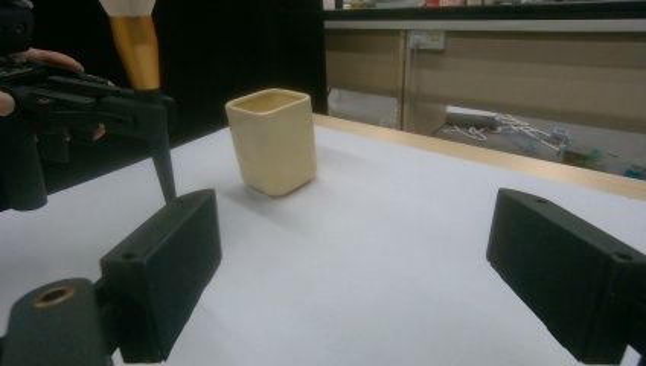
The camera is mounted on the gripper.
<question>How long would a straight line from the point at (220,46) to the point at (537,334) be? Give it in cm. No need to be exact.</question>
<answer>110</answer>
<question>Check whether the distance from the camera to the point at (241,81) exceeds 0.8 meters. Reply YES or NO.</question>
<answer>YES</answer>
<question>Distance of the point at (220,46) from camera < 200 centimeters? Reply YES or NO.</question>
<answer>YES</answer>
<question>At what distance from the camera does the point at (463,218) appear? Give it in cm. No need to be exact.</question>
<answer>35</answer>
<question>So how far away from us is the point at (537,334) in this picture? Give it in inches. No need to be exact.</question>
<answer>9</answer>
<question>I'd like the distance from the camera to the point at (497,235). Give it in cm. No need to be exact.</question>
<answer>9</answer>
